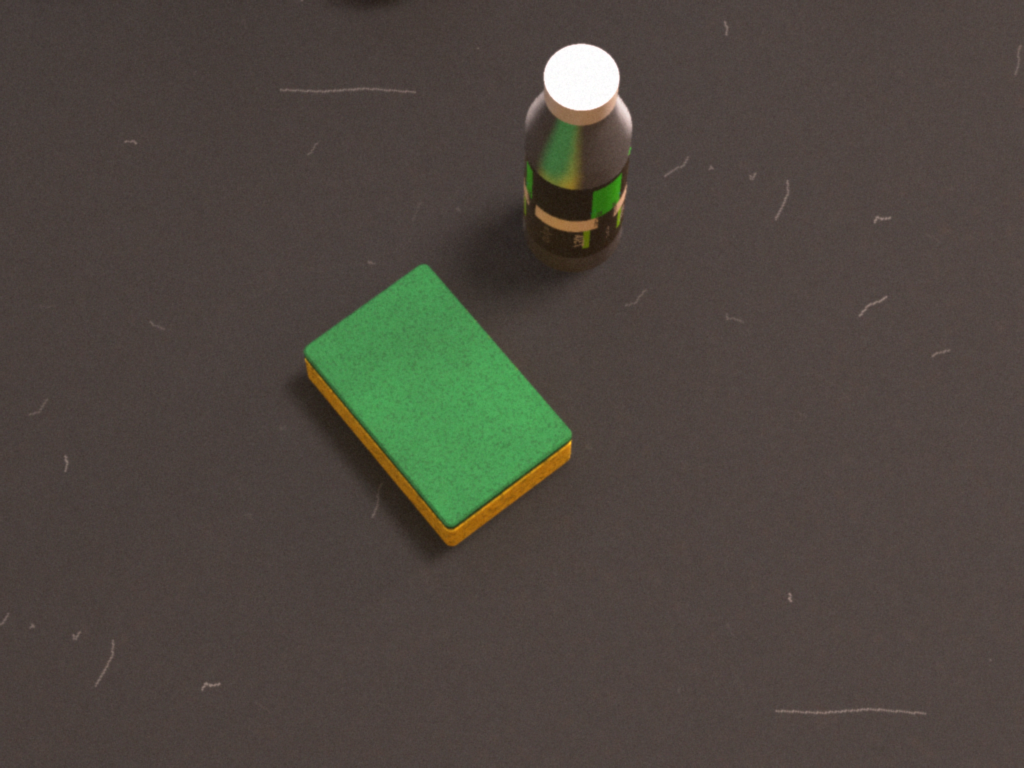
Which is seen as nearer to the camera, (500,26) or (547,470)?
(547,470)

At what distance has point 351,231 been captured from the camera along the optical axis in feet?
3.635

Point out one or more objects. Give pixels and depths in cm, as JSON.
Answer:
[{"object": "sponge", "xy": [438, 404], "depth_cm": 104.5}]

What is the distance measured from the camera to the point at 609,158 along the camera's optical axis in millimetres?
1010

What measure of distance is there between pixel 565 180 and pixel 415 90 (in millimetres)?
145

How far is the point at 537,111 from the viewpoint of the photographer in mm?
1006

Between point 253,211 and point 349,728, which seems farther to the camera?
point 253,211

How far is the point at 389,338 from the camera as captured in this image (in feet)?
3.467

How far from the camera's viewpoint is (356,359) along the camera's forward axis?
1.053m

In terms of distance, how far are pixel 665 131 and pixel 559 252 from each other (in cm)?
8.9

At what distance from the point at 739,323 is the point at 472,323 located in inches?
4.85

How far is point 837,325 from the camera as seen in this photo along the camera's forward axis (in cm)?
109.1

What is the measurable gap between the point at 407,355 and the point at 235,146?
0.145 metres

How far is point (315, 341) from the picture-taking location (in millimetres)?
1056

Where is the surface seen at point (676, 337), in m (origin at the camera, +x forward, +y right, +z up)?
(1.089, 0.073, 0.021)

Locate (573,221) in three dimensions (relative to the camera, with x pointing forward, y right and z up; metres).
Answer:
(1.052, 0.027, 0.070)

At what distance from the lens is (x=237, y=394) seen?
1.078 meters
